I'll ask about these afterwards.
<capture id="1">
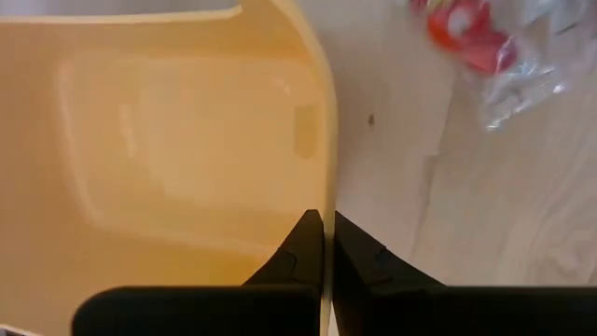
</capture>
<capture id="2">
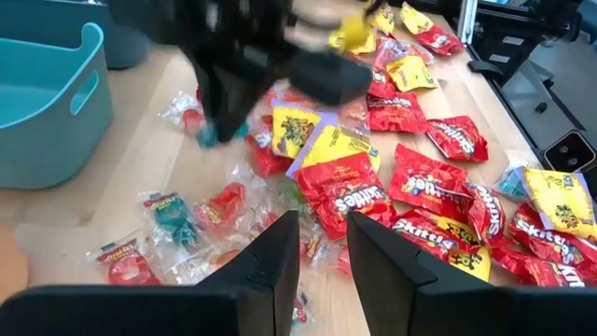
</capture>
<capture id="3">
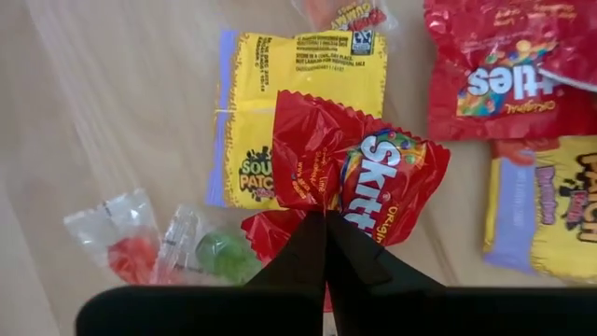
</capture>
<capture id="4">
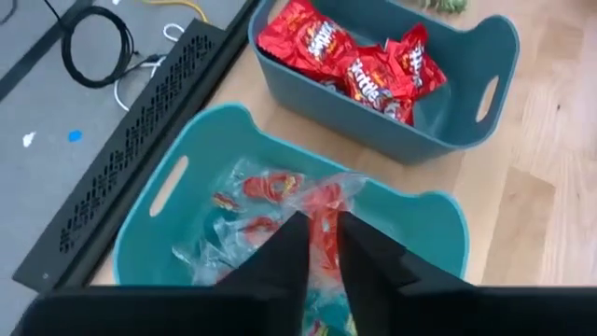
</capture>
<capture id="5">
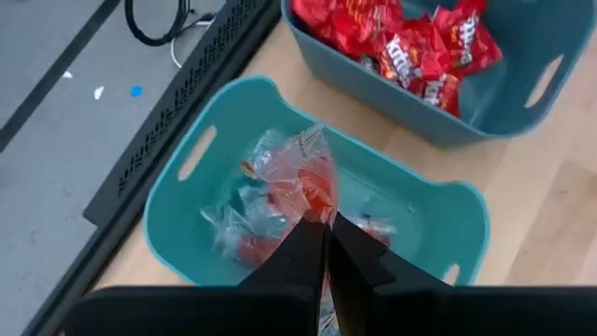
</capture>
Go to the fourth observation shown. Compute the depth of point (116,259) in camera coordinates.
17 centimeters.
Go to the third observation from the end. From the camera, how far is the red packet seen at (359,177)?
11 centimeters.
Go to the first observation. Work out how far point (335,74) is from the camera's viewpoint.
16 centimeters.
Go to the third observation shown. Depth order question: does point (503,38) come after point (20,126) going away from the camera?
No.
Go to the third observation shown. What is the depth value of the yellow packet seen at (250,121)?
13 centimeters.
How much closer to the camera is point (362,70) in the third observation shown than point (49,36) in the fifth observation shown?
122 centimeters.
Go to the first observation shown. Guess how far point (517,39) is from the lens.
14 centimeters.
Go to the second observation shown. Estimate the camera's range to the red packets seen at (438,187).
29 centimeters.
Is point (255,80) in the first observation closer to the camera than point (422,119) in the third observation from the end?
No.
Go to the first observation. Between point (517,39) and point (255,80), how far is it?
13 centimeters.
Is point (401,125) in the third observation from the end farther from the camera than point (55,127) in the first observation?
No.
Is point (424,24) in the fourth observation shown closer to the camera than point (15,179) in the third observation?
No.
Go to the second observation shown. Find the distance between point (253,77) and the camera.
19 centimeters.
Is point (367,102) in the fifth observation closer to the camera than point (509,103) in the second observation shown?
Yes.
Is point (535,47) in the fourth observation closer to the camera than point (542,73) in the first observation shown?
No.
